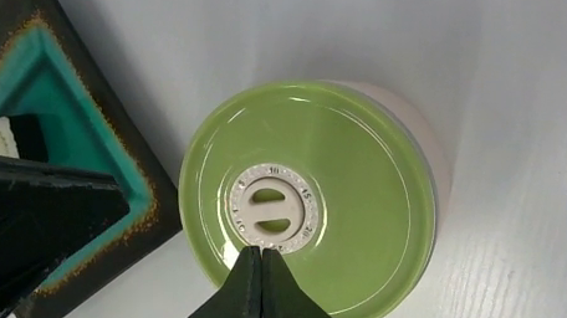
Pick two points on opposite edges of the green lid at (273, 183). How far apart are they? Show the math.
Actual size: about 11.3 cm
Edges: (186, 155), (433, 236)
Apparent size = sqrt((433 - 186)^2 + (236 - 155)^2) = 260 px
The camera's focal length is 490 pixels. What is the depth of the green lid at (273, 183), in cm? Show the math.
Distance = focal length * actual size / apparent size = 490 * 11.3 / 260 = 21.3 cm
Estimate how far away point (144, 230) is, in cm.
32.5
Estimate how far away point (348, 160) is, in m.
0.20
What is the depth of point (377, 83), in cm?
25.7
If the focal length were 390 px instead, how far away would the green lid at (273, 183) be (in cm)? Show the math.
Distance = focal length * actual size / apparent size = 390 * 11.3 / 260 = 16.9 cm
